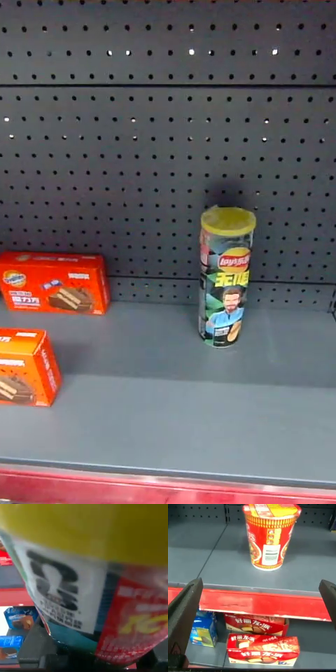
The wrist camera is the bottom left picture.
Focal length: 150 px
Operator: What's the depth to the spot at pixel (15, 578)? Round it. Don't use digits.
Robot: thirty-four centimetres
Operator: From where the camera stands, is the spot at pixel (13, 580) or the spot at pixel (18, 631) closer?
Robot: the spot at pixel (13, 580)
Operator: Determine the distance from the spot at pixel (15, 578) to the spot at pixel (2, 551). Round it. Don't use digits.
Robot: seven centimetres
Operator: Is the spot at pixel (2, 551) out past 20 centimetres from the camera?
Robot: yes
